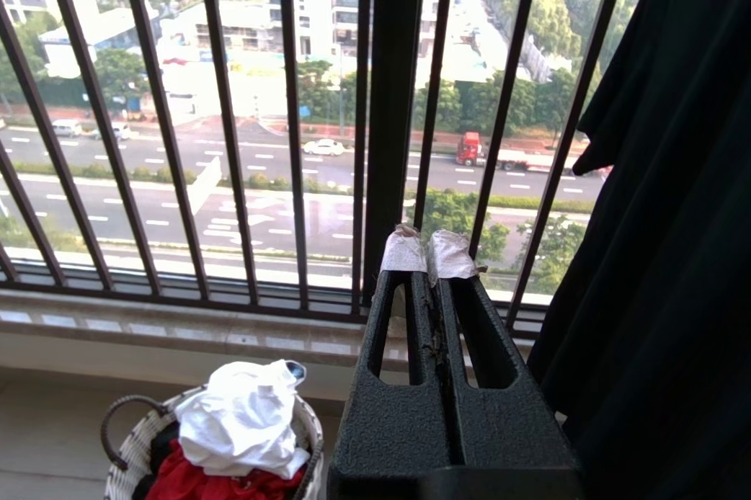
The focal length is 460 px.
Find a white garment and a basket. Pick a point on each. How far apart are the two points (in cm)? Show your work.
White garment: pixel (237, 438), depth ≈ 77.8 cm
Basket: pixel (128, 469), depth ≈ 83.8 cm
Difference in the image plane ≈ 23.4 cm
Depth difference = 83.8 - 77.8 = 6.0 cm
Total distance = sqrt(difference in the image plane^2 + depth difference^2) = sqrt(23.4^2 + 6.0^2) = 24.2 cm
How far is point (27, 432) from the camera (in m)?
1.260
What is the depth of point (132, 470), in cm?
84.5
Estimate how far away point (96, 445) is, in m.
1.235
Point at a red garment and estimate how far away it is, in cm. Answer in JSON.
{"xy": [186, 487], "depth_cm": 79.2}
